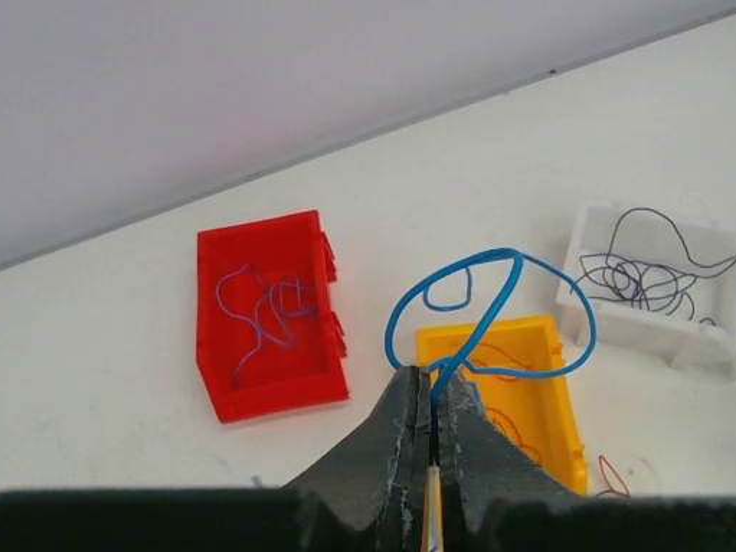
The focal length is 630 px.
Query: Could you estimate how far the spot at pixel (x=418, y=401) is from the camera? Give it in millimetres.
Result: ~115 mm
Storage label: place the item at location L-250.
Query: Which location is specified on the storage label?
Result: L-250
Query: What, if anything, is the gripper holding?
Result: A blue cable
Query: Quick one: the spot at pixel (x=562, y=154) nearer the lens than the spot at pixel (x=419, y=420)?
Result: no
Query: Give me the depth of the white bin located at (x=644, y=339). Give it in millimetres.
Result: ~543 mm
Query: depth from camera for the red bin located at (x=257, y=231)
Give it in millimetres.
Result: ~629 mm
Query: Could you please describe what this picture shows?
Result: A gripper is positioned above a white surface on which red, yellow and white bins containing thin cables have been placed.
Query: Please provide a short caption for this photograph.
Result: A gripper lifts a looped cable above coloured bins on a white surface.
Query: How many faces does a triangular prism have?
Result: Five
